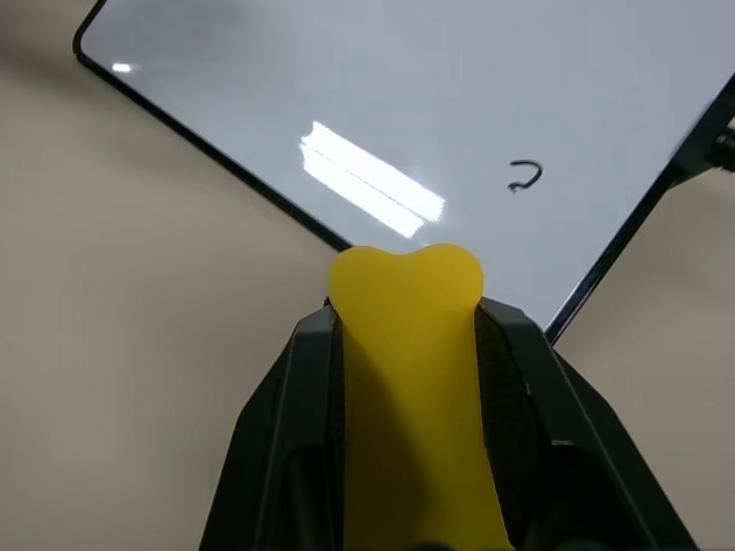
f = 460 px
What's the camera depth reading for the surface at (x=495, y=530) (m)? 0.080
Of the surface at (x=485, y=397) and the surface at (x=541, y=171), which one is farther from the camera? surface at (x=541, y=171)
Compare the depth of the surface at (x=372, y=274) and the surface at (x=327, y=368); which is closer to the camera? surface at (x=327, y=368)
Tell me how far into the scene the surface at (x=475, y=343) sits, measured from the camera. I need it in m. 0.092
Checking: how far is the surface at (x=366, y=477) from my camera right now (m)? 0.085
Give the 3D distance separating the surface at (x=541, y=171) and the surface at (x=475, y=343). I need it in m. 0.089
